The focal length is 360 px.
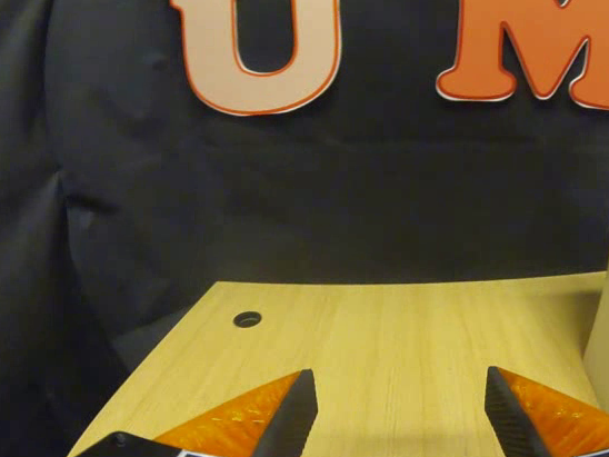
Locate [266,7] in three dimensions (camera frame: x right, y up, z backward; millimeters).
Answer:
(-86, 377, -449)

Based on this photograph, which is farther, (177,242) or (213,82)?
(177,242)

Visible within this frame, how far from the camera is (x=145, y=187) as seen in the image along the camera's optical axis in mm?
606

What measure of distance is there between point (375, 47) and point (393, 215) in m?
0.306

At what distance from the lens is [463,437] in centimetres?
31.2

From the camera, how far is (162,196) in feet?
2.029

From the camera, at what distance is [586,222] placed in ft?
1.628

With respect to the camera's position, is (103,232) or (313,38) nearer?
(313,38)

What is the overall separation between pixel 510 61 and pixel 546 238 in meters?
0.363

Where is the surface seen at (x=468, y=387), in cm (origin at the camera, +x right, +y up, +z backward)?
(20.1, -24.3, -38.8)

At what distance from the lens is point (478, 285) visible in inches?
23.94

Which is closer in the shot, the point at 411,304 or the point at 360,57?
the point at 360,57

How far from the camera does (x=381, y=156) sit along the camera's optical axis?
0.526 meters

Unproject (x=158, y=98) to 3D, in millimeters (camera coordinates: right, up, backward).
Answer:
(-266, 243, -541)

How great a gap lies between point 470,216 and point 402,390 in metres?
0.339

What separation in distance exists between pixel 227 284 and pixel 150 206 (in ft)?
0.806

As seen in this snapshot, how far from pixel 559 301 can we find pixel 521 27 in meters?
0.546

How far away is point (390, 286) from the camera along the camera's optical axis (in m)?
0.655

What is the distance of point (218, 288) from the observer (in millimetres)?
739

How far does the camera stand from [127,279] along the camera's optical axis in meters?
0.664

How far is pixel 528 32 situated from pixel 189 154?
0.590m
